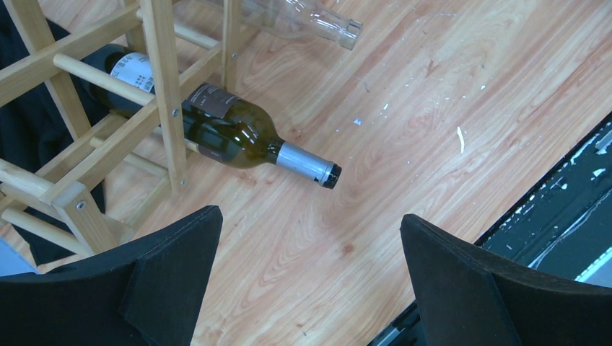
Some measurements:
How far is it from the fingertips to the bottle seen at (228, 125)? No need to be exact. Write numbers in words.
Nineteen centimetres

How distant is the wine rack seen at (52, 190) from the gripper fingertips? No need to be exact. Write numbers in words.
Seventeen centimetres

